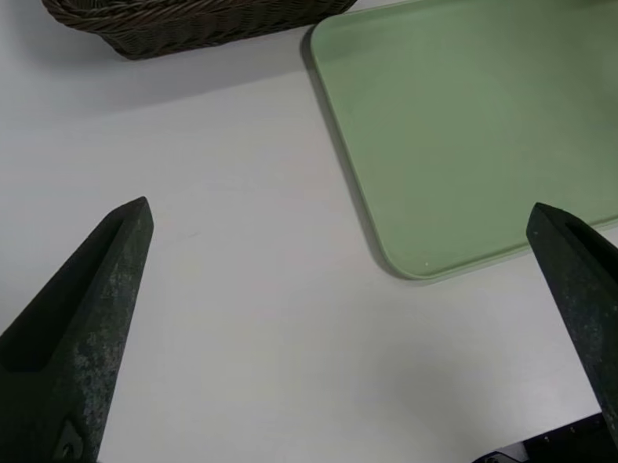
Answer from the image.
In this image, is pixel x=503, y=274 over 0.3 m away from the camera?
Yep.
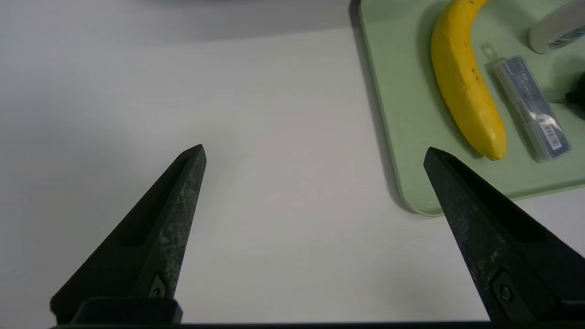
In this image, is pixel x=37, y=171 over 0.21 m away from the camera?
Yep.
